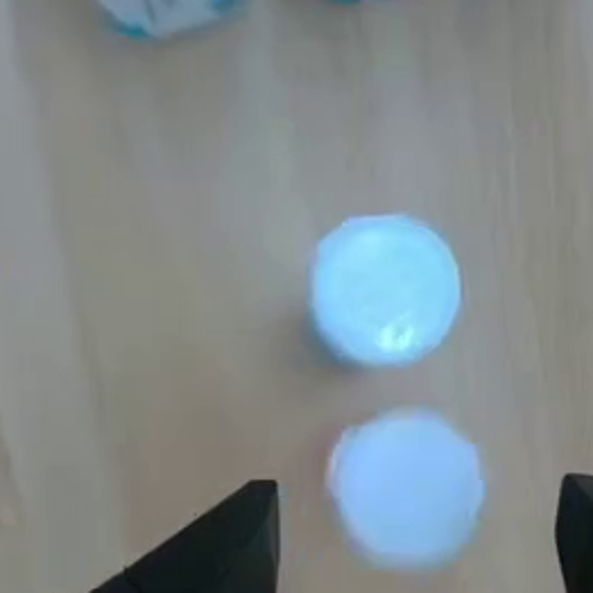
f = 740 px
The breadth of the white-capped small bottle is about 2.8 cm.
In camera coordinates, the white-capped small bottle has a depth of 12.9 cm.
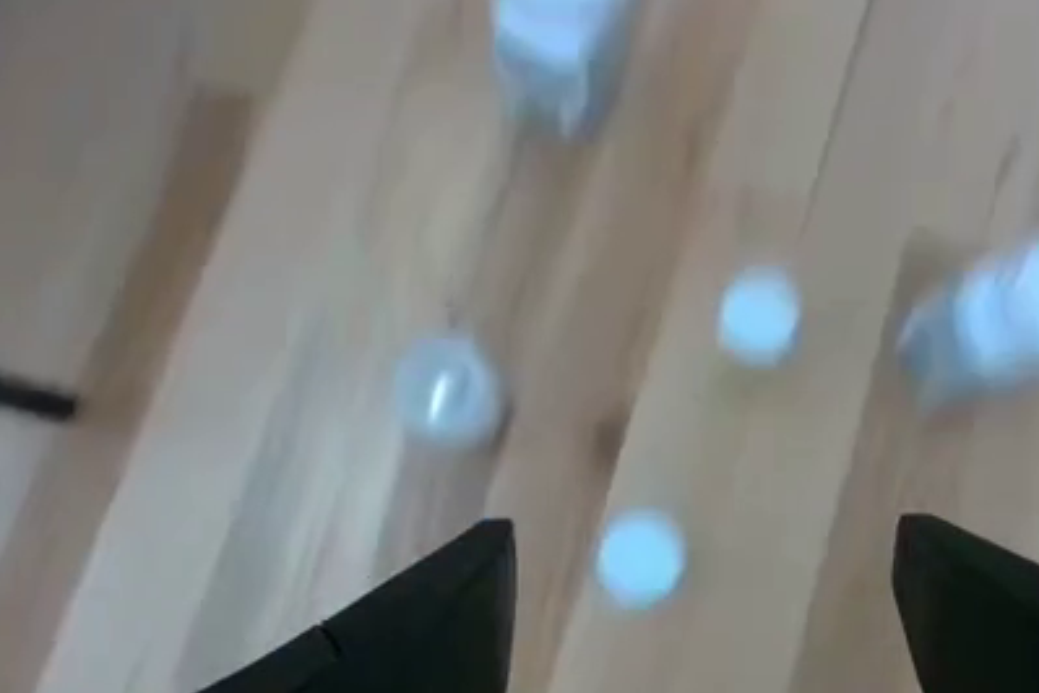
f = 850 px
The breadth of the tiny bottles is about 2.8 cm.
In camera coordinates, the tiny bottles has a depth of 26.2 cm.
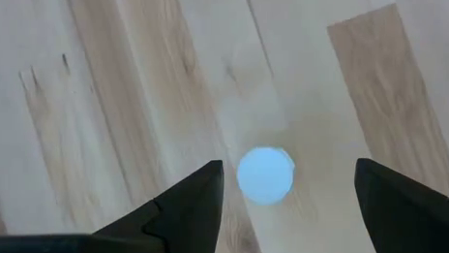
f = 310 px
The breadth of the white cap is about 2.6 cm.
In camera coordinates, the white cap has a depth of 14.6 cm.
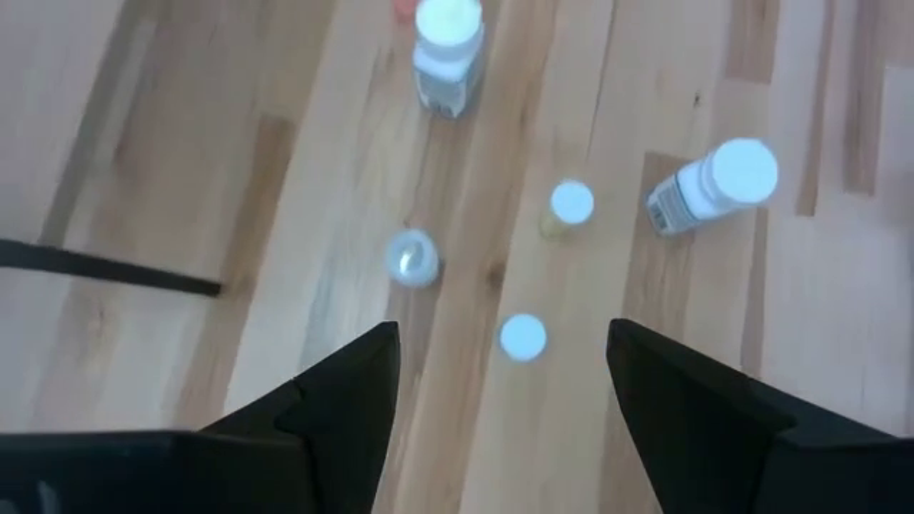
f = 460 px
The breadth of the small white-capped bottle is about 2.8 cm.
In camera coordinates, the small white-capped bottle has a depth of 26.9 cm.
